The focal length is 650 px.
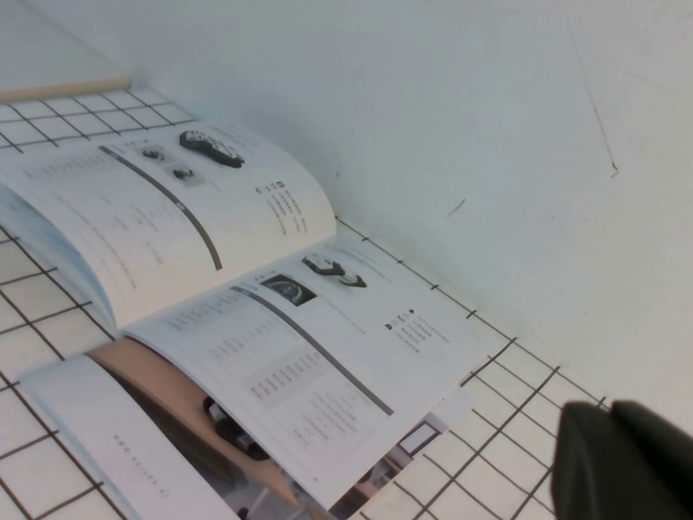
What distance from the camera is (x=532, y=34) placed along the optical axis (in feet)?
1.781

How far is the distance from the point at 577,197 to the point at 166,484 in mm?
402

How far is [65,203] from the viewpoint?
531 mm

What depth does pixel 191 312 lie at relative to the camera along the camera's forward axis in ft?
1.712

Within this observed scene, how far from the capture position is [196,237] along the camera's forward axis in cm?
56.6

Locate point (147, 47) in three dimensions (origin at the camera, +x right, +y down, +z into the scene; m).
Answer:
(-0.247, -0.286, 0.832)

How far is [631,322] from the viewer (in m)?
0.582

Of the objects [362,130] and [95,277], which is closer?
[95,277]

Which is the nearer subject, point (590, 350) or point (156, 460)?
point (156, 460)

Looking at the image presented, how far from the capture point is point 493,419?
555 millimetres

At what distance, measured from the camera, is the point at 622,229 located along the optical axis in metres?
0.557

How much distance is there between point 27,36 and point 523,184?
0.661 meters

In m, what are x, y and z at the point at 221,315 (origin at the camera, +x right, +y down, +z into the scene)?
(-0.099, 0.033, 0.528)

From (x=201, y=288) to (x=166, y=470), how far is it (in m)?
0.183

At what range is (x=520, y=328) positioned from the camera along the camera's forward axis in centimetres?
65.4

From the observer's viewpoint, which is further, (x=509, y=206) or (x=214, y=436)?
(x=509, y=206)

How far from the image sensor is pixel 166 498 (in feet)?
1.283

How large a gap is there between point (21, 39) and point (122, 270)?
0.500 meters

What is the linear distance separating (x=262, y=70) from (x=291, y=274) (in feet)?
0.856

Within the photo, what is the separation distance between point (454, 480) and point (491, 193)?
0.271m

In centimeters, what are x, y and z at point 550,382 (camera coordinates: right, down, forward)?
(19.4, 10.2, 62.1)
